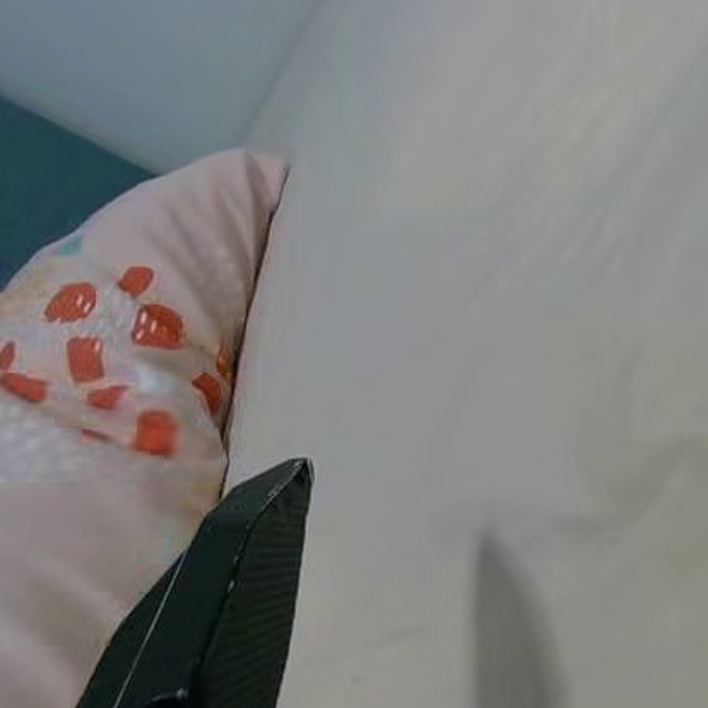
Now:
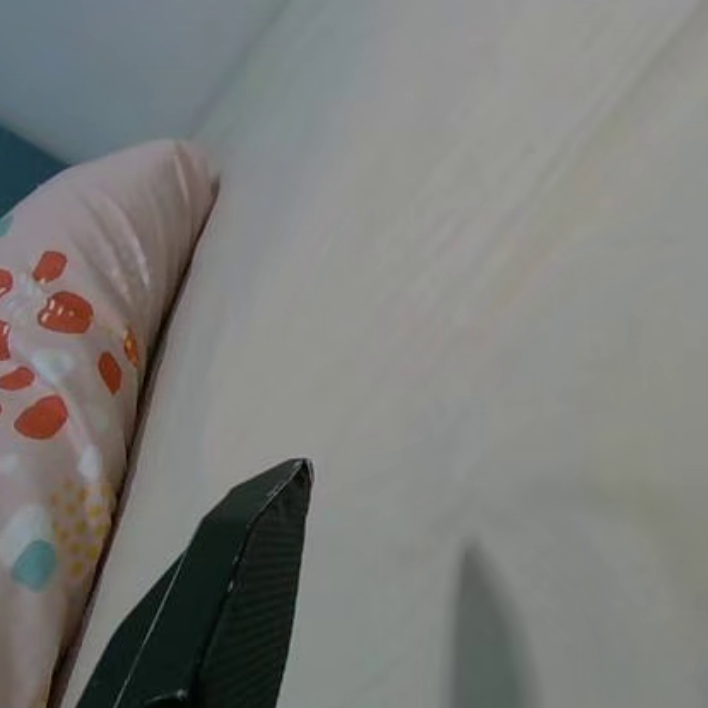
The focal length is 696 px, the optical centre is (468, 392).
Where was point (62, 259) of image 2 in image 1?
[149, 272]
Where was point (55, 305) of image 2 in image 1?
[147, 319]
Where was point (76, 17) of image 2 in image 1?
[156, 49]
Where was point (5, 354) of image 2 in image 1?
[98, 373]
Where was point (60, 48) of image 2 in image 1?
[145, 81]
